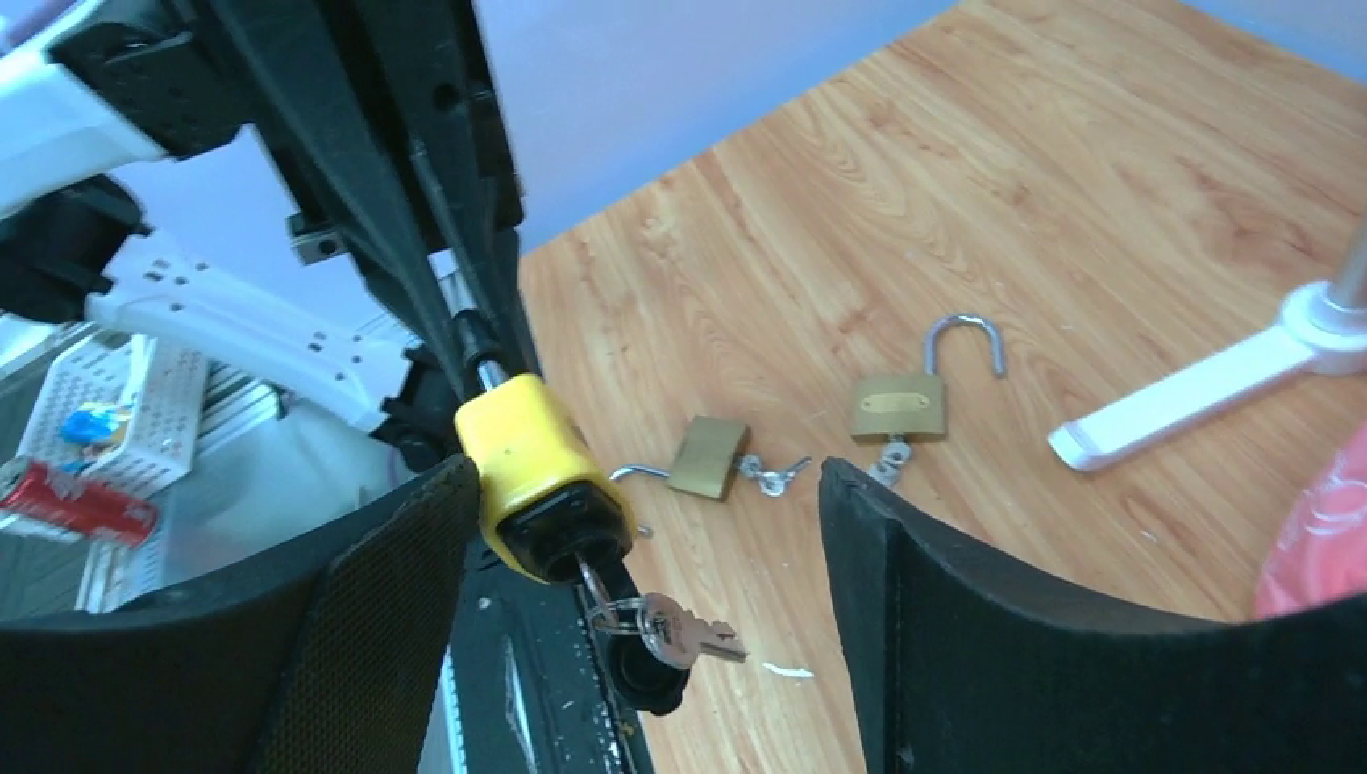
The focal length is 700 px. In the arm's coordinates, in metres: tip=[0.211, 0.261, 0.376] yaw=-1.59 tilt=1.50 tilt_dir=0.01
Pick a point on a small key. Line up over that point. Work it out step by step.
Small key: pixel (681, 637)
Where the gripper would land: (866, 742)
Gap right in the image ≈ -0.006 m
Gap up in the image ≈ -0.025 m, ignoring height (the point only appears above the landing spot because of the viewpoint)
Image right, in the arm's axes = (cos(yaw), sin(yaw)) = (cos(-1.59), sin(-1.59)) = (-0.019, -1.000)
Image up, in the arm's axes = (-sin(yaw), cos(yaw)) = (1.000, -0.019)
Move = gap right × image right + gap up × image up = -0.006 × (-0.019, -1.000) + (-0.025) × (1.000, -0.019) = (-0.025, 0.006) m
Target = tip + move = (0.211, 0.261) + (-0.025, 0.006) = (0.186, 0.267) m
Distance to move = √((-0.025)² + 0.006²) = 0.026 m
Already lined up (within 0.02 m)? 0.026 ≥ 0.02, so no
